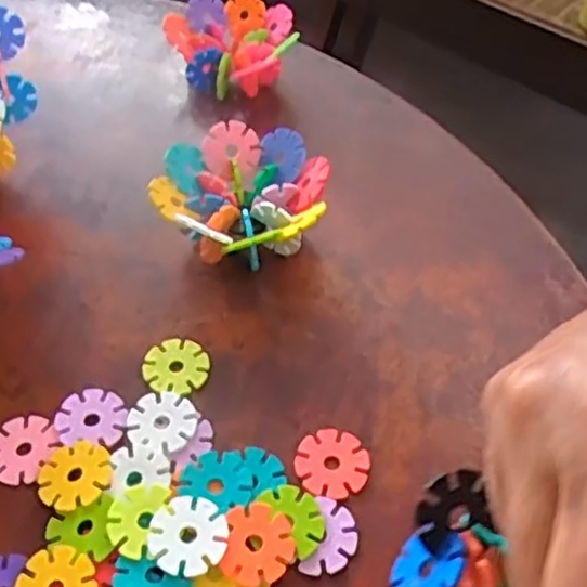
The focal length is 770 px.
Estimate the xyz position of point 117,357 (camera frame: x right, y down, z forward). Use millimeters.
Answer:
(-86, 31, 373)

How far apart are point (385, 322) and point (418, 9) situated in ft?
2.34

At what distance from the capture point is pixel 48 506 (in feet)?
1.06

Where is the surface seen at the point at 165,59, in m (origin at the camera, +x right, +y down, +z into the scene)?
(-0.088, -0.162, 0.525)

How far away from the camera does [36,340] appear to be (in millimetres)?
380

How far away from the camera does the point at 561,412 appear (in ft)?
0.55

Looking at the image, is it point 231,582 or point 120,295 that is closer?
point 231,582

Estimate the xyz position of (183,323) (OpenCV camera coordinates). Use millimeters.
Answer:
(-55, 15, 385)

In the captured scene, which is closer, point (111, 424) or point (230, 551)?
point (230, 551)

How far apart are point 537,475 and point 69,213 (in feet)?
1.10

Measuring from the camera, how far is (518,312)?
0.39 metres

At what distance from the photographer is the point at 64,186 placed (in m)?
0.45

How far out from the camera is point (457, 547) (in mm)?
254

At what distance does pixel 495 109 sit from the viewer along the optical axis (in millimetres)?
1067

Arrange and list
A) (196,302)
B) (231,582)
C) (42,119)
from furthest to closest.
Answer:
(42,119) > (196,302) > (231,582)

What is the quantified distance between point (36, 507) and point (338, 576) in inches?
5.07

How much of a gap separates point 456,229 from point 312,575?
0.681 ft

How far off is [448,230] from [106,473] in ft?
0.74

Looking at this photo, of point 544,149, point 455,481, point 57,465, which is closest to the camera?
point 455,481

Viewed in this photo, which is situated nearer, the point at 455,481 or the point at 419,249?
the point at 455,481

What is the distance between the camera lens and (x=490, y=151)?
1154 millimetres

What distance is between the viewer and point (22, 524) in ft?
1.04

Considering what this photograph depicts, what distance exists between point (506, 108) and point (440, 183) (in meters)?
0.67
